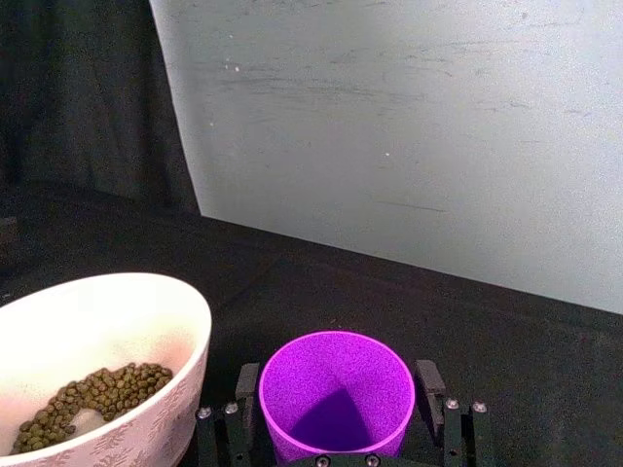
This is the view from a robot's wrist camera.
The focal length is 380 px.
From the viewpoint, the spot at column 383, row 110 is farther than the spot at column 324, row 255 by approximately 0.239 metres.
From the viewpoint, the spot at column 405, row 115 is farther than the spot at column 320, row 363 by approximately 0.483 metres.
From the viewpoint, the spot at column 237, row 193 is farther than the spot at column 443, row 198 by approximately 0.232 metres.
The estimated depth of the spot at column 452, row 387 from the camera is 0.260 metres.
